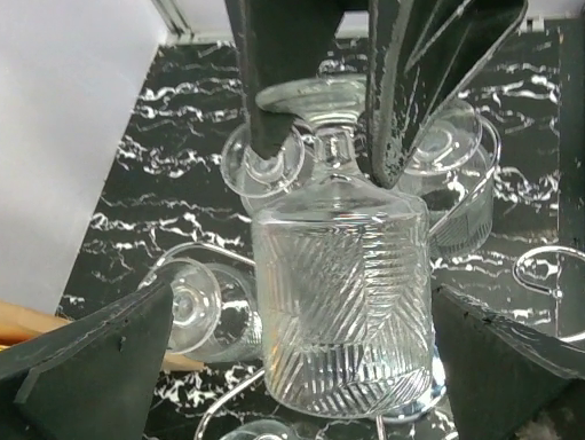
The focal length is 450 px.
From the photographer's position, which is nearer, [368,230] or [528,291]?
[368,230]

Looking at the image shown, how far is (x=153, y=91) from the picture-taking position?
2.765 ft

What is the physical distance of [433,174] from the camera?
0.259m

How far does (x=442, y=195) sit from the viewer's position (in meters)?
0.271

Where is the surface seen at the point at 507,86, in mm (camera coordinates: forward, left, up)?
(647, -315, 195)

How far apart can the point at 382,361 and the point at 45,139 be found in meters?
0.670

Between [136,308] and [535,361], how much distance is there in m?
0.094

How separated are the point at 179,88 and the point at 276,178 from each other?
0.620 meters

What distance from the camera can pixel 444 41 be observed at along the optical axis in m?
0.151

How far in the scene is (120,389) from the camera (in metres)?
0.107

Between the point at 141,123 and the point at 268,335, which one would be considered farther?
the point at 141,123

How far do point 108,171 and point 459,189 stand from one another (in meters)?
0.677

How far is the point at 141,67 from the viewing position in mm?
853

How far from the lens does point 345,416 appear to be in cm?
14.7

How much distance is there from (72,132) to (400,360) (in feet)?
2.307

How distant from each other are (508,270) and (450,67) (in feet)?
1.499

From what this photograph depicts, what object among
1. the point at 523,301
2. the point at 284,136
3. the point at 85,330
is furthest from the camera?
the point at 523,301

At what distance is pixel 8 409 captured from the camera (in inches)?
2.64

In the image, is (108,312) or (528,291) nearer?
(108,312)

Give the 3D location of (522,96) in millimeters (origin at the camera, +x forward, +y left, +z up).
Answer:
(634, -330, 177)

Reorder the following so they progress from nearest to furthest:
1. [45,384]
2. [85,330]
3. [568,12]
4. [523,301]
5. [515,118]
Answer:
[45,384] < [85,330] < [523,301] < [515,118] < [568,12]

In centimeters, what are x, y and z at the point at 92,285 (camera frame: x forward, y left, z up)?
(70.3, 31.4, -10.4)

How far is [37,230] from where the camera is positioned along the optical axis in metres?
0.660
